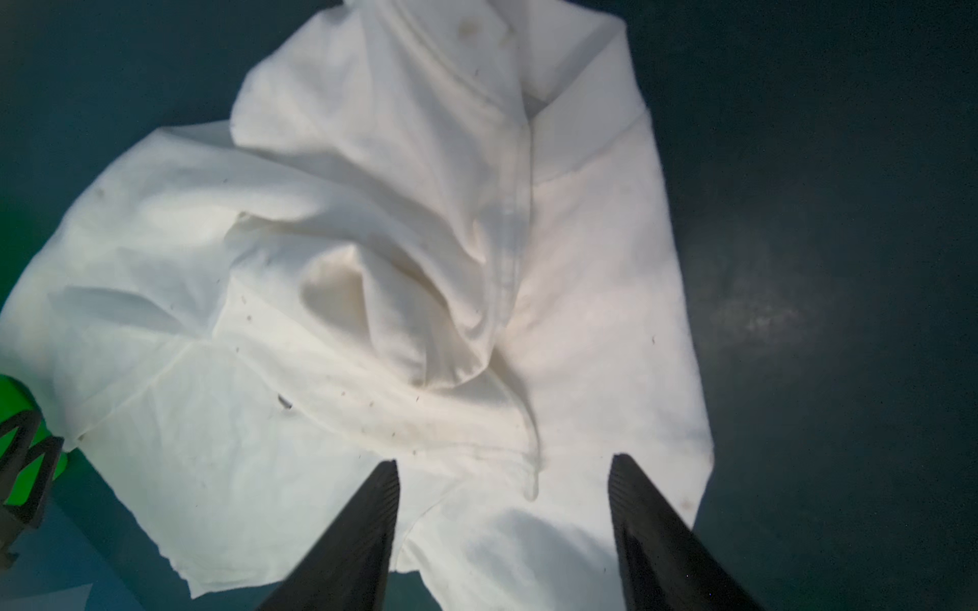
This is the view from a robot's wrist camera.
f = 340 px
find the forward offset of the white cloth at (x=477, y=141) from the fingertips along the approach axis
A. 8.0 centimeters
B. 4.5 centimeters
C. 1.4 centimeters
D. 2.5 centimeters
A
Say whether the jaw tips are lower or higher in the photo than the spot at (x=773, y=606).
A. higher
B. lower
A
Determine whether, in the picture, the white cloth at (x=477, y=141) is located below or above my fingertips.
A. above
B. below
A
